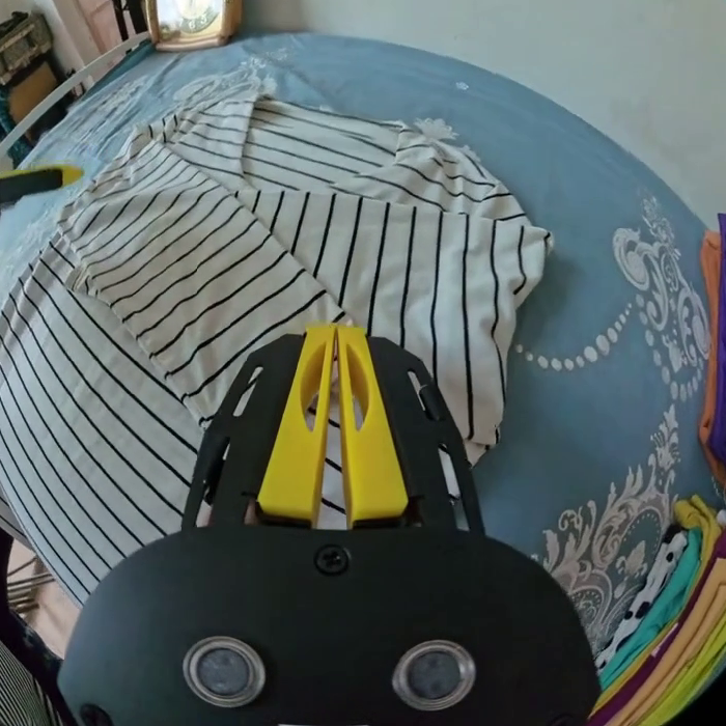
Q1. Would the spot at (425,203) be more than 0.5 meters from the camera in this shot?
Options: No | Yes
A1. No

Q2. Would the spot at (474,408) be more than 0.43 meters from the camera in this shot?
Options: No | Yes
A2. No

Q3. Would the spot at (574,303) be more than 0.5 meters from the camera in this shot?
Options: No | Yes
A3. No

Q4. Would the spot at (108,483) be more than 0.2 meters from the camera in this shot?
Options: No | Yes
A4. Yes

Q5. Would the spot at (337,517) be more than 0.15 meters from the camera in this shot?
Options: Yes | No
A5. Yes

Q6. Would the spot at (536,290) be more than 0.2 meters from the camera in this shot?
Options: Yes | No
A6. Yes

